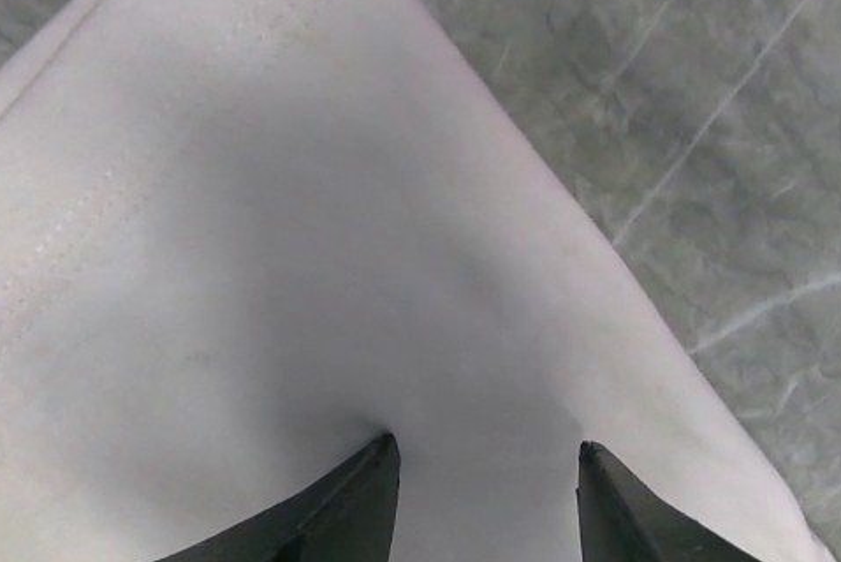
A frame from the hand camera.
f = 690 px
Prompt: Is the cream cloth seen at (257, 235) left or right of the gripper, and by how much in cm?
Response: 4.2 cm to the left

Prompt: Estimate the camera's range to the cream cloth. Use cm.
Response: 12.8 cm

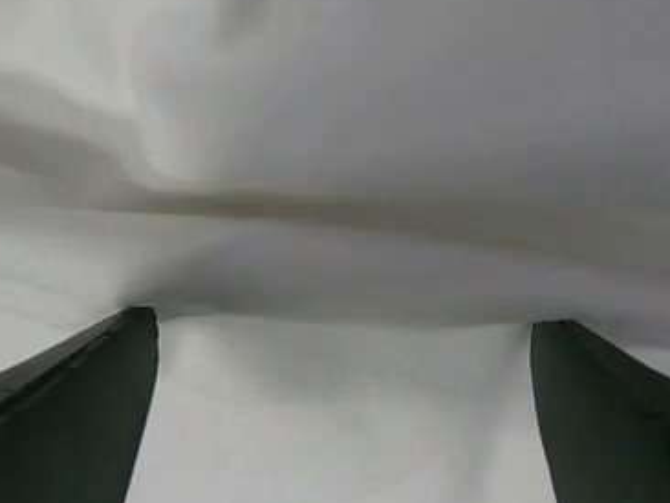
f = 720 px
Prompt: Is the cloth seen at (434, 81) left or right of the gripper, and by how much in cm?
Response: 1.7 cm to the right

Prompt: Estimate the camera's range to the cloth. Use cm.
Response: 13.0 cm

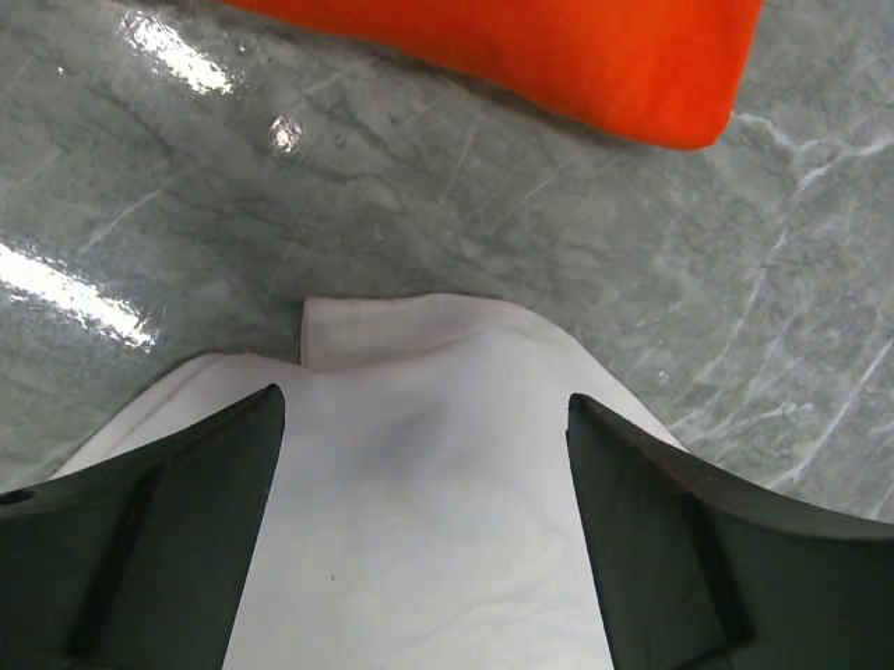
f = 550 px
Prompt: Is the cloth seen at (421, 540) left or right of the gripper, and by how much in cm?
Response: 0.5 cm to the left

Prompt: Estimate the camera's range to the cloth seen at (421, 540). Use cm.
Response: 24.8 cm

